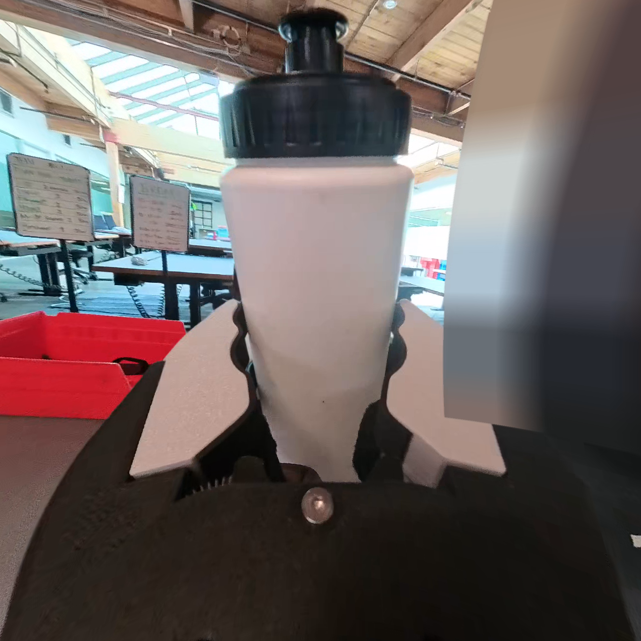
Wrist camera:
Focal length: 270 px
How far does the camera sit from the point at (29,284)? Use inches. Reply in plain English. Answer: The point at (29,284) has a depth from the camera of 146.0 inches.
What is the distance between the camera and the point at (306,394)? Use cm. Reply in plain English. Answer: The distance from the camera to the point at (306,394) is 11.4 centimetres.
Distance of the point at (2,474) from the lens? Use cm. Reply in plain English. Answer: The camera is separated from the point at (2,474) by 31.0 centimetres.
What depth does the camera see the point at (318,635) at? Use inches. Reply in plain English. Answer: Looking through the camera, the point at (318,635) is about 1.4 inches away.
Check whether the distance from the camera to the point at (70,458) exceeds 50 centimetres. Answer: No
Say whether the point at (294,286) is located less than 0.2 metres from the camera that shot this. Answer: Yes
